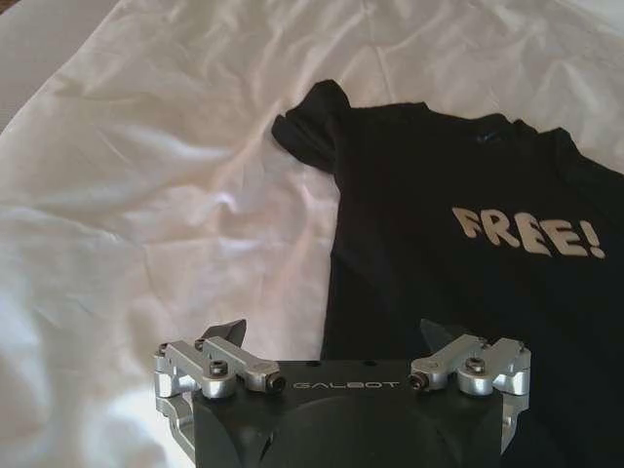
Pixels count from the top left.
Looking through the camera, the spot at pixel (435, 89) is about 60.8cm away.
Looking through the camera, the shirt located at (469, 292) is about 33.3cm away.
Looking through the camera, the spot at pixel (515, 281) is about 34.6cm away.
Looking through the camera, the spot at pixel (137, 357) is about 26.8cm away.
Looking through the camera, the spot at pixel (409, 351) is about 28.7cm away.
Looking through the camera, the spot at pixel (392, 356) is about 28.5cm away.
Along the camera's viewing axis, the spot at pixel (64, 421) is 24.0cm out.
